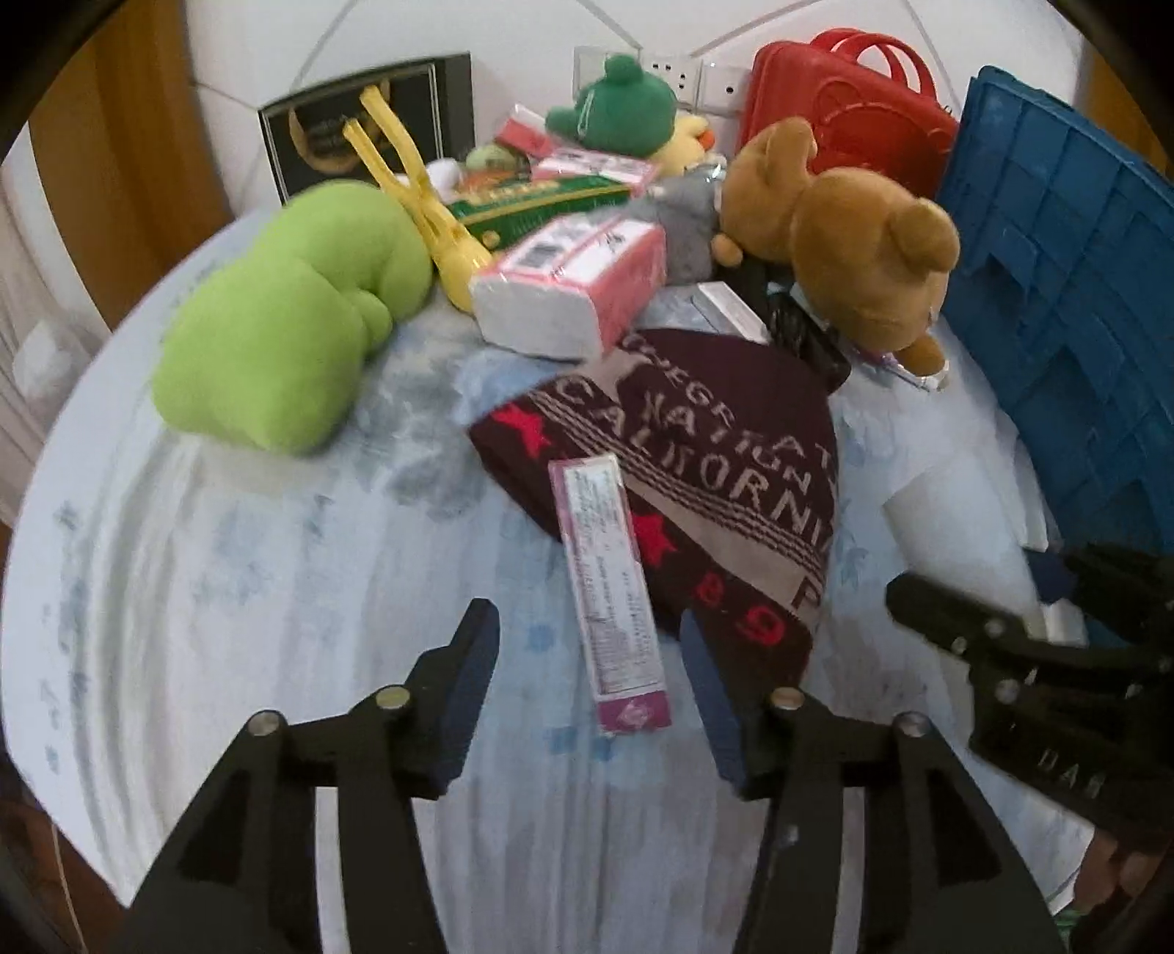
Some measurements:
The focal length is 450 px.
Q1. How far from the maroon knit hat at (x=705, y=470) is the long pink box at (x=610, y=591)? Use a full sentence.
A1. The long pink box and the maroon knit hat are 7 centimetres apart.

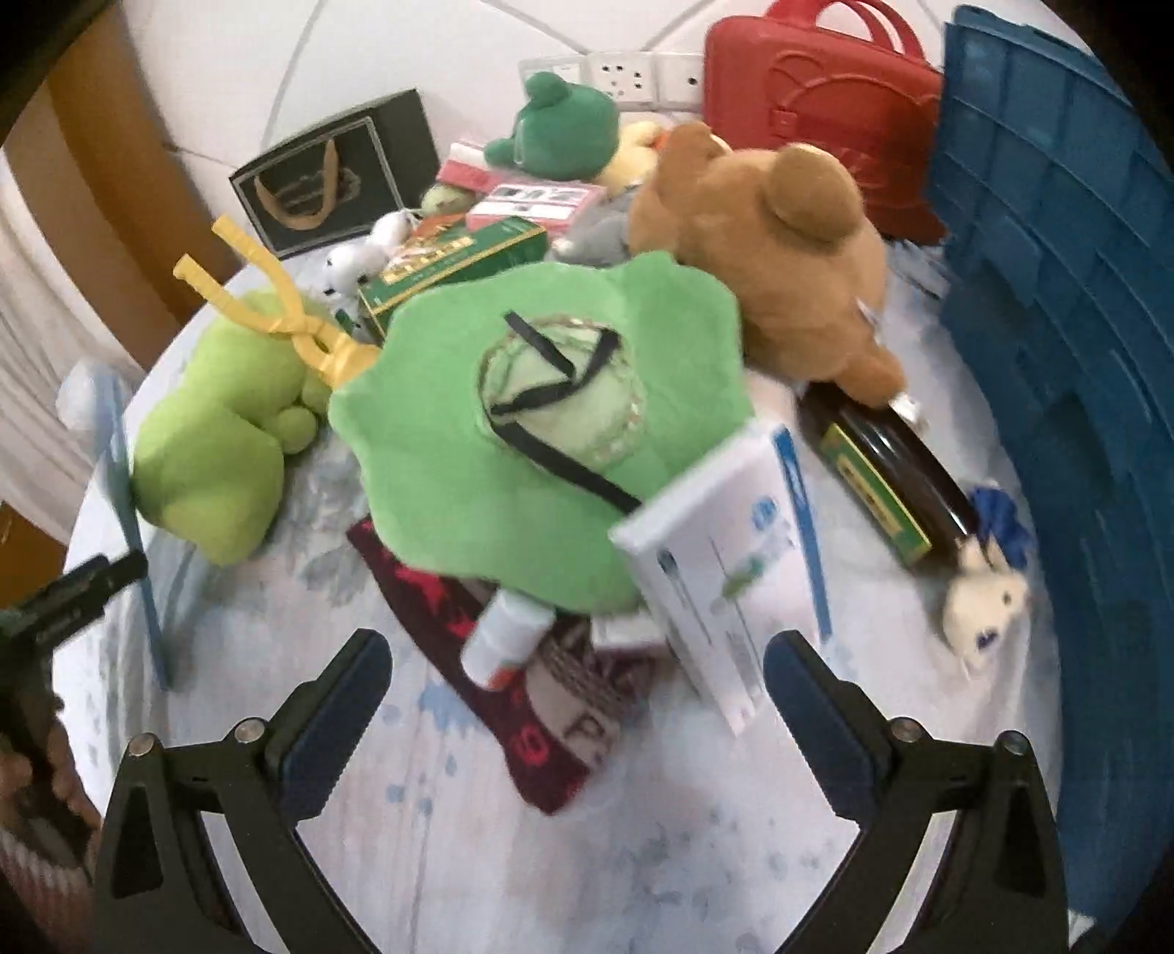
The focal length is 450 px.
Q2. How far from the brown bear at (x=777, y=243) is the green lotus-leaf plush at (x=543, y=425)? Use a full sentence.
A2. The green lotus-leaf plush at (x=543, y=425) and the brown bear are 12 centimetres apart.

